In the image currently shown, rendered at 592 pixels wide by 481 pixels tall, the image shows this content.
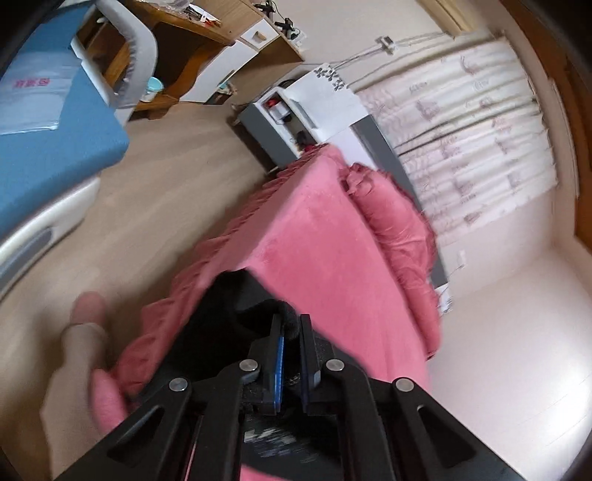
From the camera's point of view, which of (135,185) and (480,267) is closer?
(135,185)

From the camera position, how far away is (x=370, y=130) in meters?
1.469

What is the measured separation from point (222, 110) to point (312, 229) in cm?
146.1

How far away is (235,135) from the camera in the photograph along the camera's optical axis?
1398 millimetres

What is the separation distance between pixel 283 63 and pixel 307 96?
402 mm

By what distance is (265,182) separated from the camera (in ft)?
4.734

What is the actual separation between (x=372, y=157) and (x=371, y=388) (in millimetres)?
1825

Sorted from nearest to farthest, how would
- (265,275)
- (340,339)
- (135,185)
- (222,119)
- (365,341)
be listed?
(265,275) → (340,339) → (365,341) → (135,185) → (222,119)

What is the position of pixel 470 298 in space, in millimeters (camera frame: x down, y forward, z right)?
(503, 2147, 2236)

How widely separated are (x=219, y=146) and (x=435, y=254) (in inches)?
80.10

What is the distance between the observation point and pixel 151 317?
37.9 centimetres

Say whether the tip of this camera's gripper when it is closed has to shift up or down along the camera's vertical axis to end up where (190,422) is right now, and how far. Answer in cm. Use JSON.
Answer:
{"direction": "down", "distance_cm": 2.1}

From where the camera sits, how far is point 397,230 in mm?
1142

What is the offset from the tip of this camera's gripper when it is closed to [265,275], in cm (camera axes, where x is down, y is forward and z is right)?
(-0.7, 22.0, -4.0)

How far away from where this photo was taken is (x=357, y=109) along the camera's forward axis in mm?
1400

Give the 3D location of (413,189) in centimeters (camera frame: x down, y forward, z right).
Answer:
(-57.4, 164.3, 102.5)

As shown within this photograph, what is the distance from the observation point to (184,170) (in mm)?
894

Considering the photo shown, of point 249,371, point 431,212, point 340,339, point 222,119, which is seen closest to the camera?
point 249,371

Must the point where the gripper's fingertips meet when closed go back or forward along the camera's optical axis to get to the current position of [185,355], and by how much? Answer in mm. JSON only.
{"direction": "forward", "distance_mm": 58}

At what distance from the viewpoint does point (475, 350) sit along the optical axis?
64.61 inches

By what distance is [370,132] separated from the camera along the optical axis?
1.477 meters

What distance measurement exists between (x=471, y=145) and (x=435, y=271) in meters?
1.302

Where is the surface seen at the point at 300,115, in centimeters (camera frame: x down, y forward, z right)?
(-99.7, 136.4, 6.4)

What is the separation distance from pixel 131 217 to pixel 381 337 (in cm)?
89.1

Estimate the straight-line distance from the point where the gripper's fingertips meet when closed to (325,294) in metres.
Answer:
0.337

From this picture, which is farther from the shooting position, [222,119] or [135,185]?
[222,119]

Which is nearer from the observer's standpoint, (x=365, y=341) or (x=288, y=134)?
(x=365, y=341)
